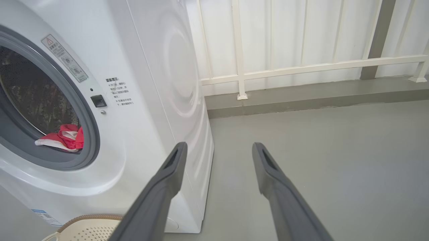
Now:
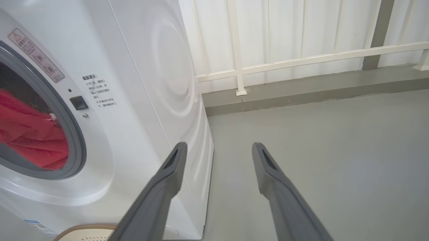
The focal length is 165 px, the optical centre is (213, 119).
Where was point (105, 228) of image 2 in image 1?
[111, 218]
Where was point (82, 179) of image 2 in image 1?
[93, 171]
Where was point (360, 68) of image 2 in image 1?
[358, 78]
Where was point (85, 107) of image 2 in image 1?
[104, 105]
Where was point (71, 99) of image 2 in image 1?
[91, 97]
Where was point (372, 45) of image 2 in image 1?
[369, 56]
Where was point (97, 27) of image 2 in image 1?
[122, 38]
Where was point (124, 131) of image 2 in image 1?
[137, 127]
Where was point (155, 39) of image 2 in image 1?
[166, 47]
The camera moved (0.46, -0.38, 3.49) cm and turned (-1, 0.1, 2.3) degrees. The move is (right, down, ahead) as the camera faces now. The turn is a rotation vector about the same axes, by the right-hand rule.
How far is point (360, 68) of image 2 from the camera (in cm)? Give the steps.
Match in image 1: (358, 78)
Lens distortion: too large to triangulate
Depth by eye ≈ 101.6 cm
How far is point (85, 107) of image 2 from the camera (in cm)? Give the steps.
Match in image 1: (104, 105)
Lens distortion: small
Without the rotation = (104, 105) rotated by (1, -0.1, -2.3) degrees = (103, 106)
Disparity in x = 103 − 85 = 18 px
Pixels from centre = 103 − 213 = -110 px
Depth = (focal length × move right − pixels from centre × move ahead) ÷ disparity = (165 × 0.46 − (-110) × 3.49) ÷ 18 = (75.9 − (-383.9)) ÷ 18 = 459.8 ÷ 18 = 25.5 cm
